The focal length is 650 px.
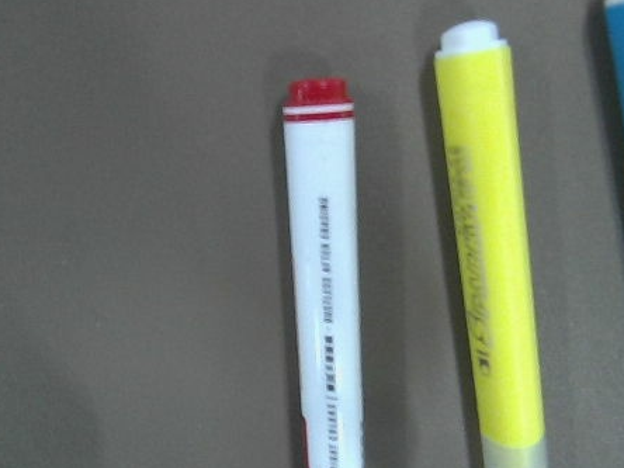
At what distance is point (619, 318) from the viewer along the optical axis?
0.166 meters

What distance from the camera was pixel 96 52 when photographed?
0.499 feet

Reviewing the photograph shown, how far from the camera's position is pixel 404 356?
168mm

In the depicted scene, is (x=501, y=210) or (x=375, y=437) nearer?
(x=501, y=210)

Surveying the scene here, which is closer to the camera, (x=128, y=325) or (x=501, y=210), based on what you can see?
(x=501, y=210)

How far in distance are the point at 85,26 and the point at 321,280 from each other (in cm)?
8.0

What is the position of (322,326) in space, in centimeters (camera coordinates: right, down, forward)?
(0.2, 2.2, 15.2)

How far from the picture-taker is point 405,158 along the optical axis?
0.516ft

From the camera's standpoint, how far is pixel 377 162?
15.8cm

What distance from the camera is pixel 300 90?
0.143m

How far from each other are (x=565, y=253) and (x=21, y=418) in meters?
0.148

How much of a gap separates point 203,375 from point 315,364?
34mm

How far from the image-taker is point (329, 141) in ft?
0.469

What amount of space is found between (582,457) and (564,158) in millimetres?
80

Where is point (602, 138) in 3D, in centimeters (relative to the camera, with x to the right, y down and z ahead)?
(6.7, -2.2, 15.6)

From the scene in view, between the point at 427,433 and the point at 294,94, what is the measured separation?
9.5 centimetres

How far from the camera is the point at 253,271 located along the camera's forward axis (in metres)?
0.163

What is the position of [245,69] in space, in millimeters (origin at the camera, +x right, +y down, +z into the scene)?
(-16, -38, 153)

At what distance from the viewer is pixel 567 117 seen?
155 millimetres

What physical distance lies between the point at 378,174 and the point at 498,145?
0.029 m

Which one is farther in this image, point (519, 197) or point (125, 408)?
point (125, 408)
